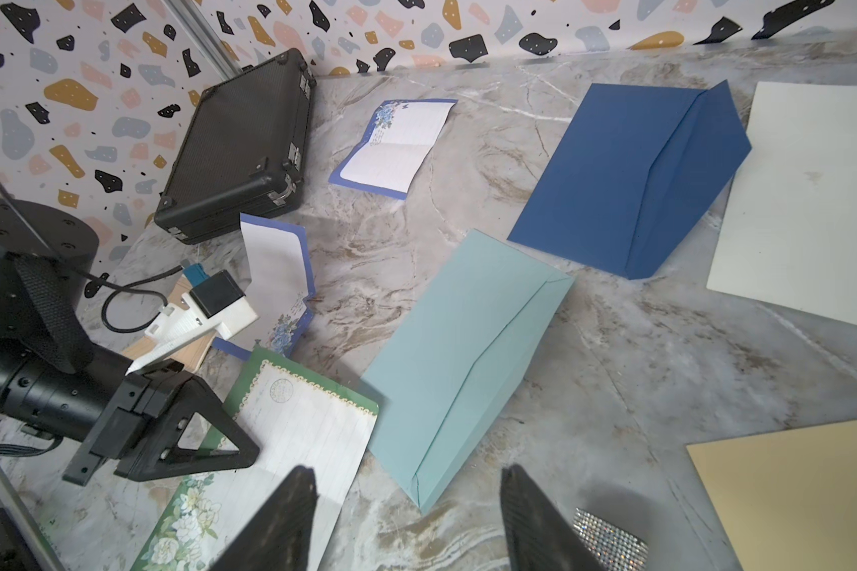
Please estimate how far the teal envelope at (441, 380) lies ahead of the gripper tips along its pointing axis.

Still 6.8 inches.

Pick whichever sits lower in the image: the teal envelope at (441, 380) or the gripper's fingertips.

In the image, the gripper's fingertips appear lower than the teal envelope at (441, 380).

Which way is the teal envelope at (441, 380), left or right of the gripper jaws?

Right!

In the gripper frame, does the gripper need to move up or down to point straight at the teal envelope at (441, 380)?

Go down.

